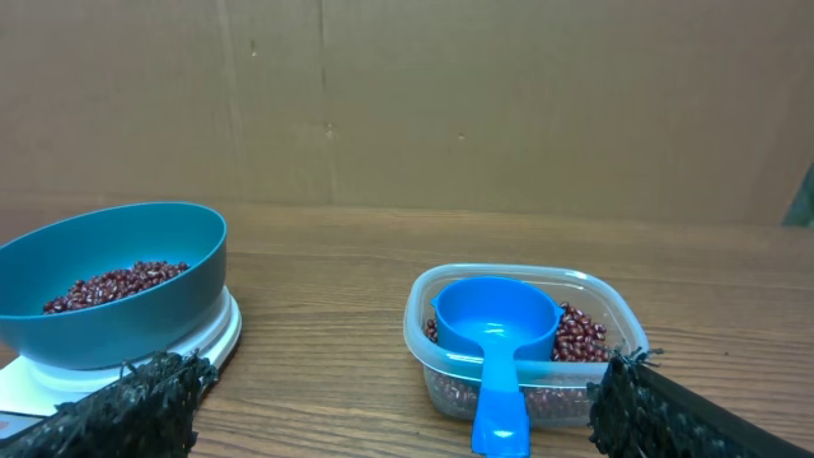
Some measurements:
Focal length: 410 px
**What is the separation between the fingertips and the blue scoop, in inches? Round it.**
10

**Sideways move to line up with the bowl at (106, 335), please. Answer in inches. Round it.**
7 left

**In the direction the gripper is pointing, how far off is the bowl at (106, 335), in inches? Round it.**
5

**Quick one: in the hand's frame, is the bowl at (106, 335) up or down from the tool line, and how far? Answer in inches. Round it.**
4 down

